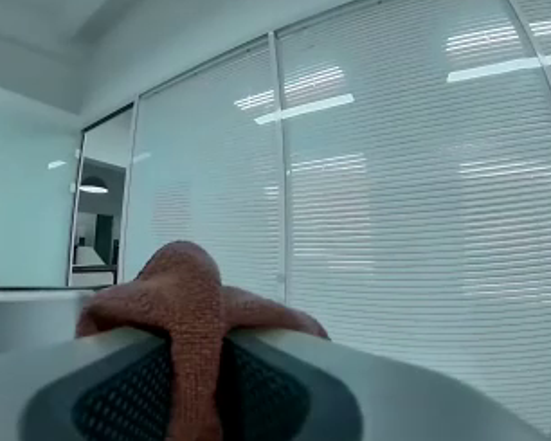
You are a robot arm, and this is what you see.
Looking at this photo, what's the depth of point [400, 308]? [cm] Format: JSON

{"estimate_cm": 90.6}

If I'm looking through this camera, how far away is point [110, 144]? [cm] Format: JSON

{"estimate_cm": 183.1}

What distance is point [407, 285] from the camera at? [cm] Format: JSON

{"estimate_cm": 90.3}

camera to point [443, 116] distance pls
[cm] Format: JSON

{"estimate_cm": 87.2}

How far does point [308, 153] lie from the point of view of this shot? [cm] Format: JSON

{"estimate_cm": 106.7}

